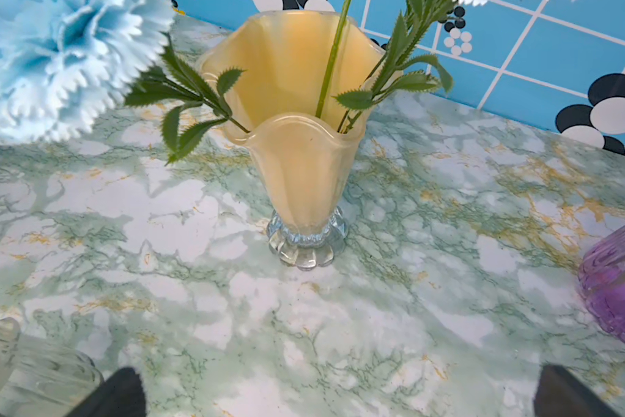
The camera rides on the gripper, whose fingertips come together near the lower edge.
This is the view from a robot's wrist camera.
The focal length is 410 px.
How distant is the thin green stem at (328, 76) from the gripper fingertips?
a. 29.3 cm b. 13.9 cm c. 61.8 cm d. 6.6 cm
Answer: a
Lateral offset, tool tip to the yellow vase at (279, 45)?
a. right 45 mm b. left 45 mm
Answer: b
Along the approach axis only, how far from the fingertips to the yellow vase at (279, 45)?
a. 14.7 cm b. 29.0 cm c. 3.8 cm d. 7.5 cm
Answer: b
